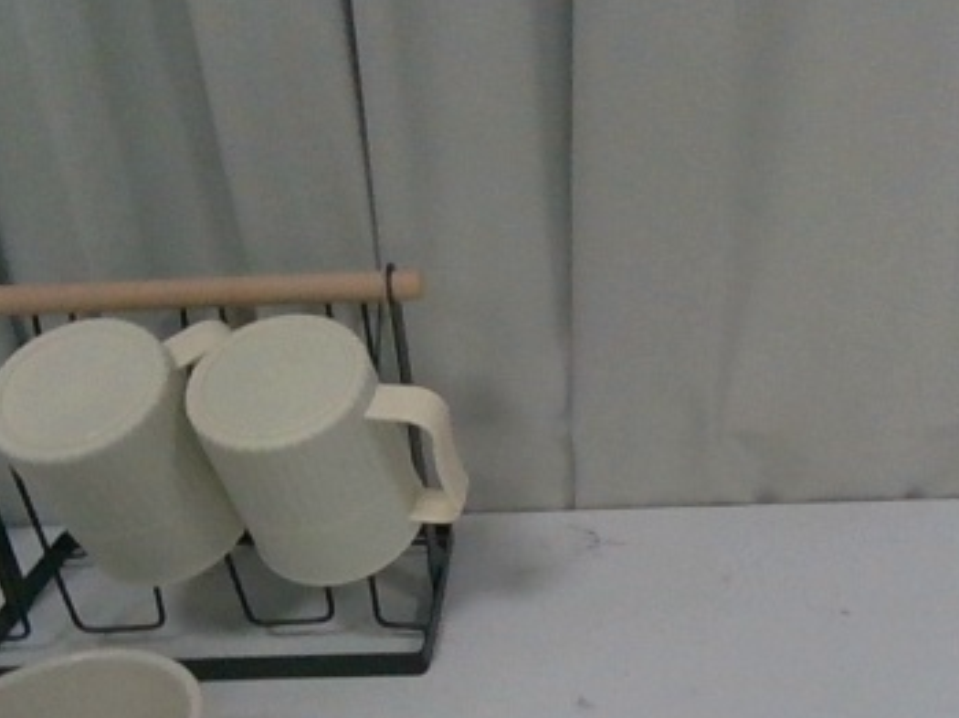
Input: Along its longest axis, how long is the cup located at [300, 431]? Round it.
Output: about 5 in
